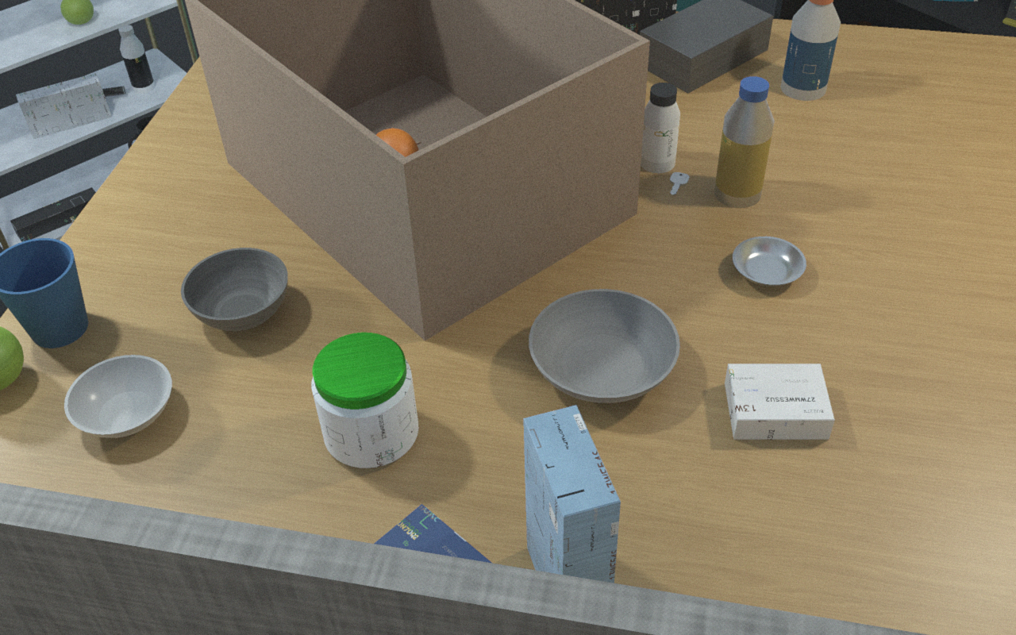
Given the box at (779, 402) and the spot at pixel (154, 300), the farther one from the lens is the spot at pixel (154, 300).
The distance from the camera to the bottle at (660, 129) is 47.7 in.
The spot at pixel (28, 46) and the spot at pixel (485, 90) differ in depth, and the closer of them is the spot at pixel (485, 90).
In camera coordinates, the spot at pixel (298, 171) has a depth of 44.1 in.
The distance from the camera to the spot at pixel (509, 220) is 41.5 in.
